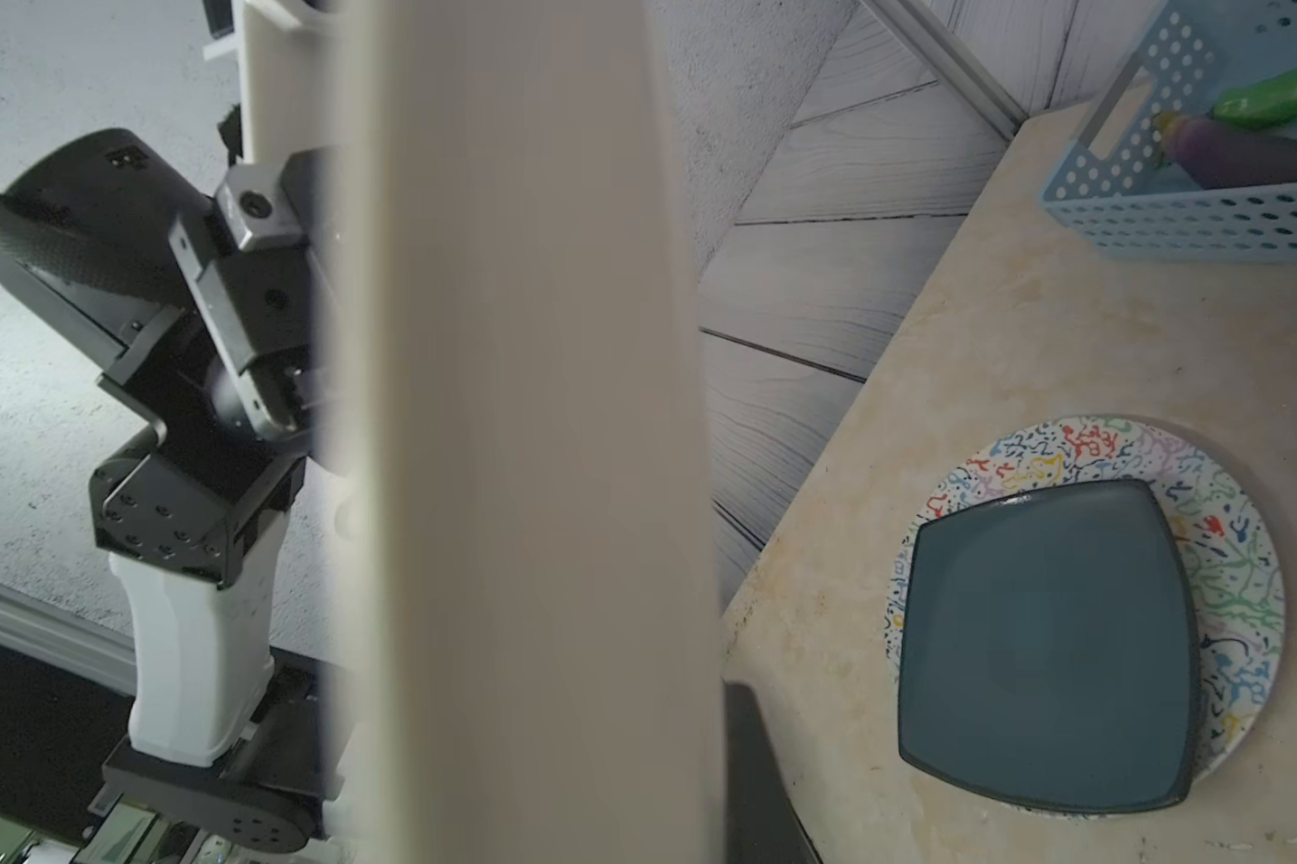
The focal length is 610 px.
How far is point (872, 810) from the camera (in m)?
0.44
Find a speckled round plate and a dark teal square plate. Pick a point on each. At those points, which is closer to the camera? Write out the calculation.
Speckled round plate: at (1069, 450), depth ≈ 44.0 cm
Dark teal square plate: at (1051, 646), depth ≈ 36.7 cm
Comparison: 36.7 < 44.0
Closer to the camera: dark teal square plate
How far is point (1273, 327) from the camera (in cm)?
36.9
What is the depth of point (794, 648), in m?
0.58
